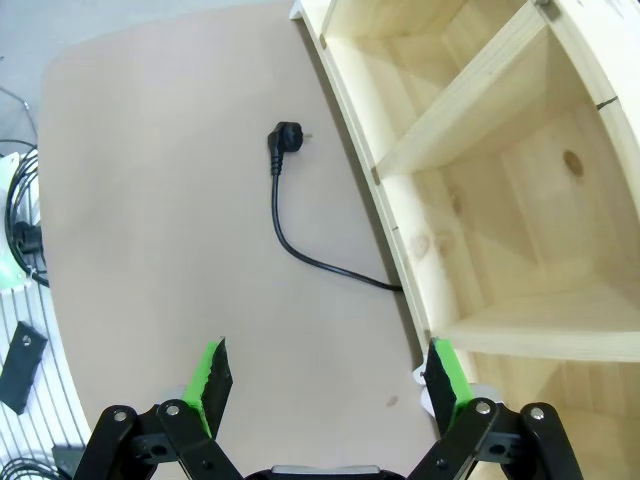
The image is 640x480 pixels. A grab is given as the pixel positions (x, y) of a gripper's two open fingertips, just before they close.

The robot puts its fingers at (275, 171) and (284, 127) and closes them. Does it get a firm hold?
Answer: No

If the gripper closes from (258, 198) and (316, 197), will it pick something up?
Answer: No

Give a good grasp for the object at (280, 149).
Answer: [[261, 168], [288, 168]]

